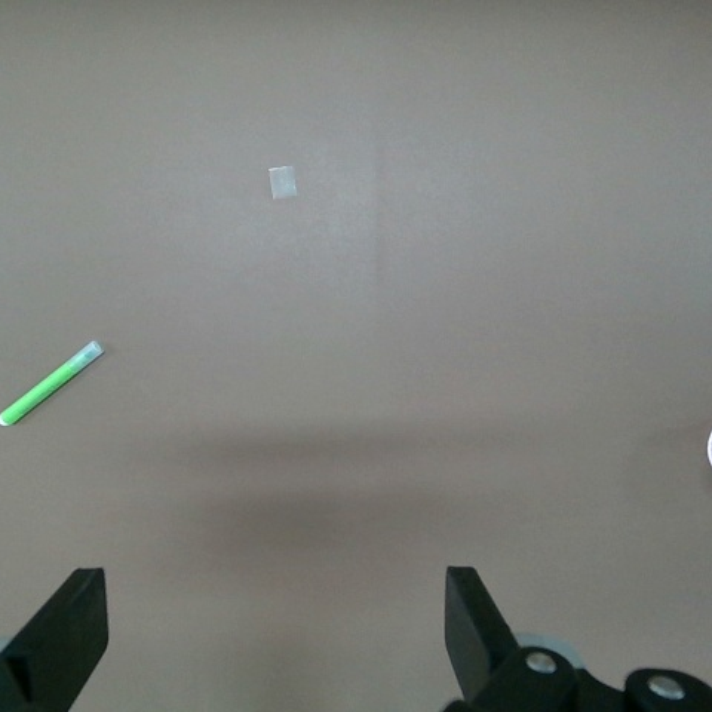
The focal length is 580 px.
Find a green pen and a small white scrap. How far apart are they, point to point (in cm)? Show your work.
Green pen: pixel (73, 367), depth ~ 58.3 cm
Small white scrap: pixel (281, 177), depth ~ 56.5 cm
Offset in the image plane ~ 28.3 cm
Depth offset = 58.3 - 56.5 = 1.8 cm
Total distance = sqrt(offset in the image plane**2 + depth offset**2) = sqrt(28.3**2 + 1.8**2) = 28.4 cm
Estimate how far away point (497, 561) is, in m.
0.600
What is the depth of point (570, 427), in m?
0.583
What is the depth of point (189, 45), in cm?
55.4
